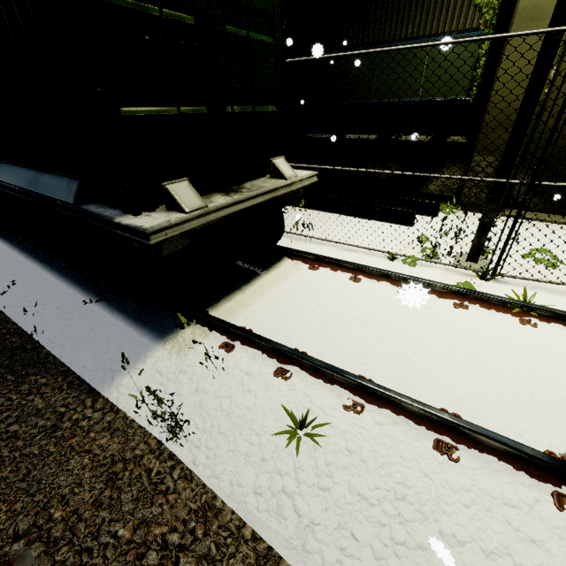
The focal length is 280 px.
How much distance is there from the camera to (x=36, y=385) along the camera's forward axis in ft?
9.48

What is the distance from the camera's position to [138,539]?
1817 mm

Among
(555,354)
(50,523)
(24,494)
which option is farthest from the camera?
(555,354)

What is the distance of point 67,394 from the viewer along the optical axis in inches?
110

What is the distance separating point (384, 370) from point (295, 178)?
2714 mm

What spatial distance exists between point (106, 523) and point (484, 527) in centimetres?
243

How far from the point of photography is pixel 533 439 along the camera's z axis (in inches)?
85.8

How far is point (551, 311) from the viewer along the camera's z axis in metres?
3.28

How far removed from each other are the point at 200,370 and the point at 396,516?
200 centimetres

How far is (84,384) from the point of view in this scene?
294 cm

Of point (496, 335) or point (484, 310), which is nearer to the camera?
point (496, 335)

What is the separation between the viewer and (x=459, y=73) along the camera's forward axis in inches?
320

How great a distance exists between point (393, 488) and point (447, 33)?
10853 millimetres

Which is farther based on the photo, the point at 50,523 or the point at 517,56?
the point at 517,56

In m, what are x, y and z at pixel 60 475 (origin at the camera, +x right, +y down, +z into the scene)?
(-1.67, 1.45, 2.13)

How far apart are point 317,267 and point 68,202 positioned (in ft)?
10.9

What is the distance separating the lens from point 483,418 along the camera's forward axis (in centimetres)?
236

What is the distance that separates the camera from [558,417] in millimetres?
2365

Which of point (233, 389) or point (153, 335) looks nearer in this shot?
point (233, 389)

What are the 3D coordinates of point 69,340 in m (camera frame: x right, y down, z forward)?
(-2.60, 0.69, 3.44)

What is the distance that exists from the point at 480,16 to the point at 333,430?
10632 mm

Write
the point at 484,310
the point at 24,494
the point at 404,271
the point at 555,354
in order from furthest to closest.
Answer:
1. the point at 404,271
2. the point at 484,310
3. the point at 555,354
4. the point at 24,494

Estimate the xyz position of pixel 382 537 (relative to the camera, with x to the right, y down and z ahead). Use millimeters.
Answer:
(628, 1605, 1786)
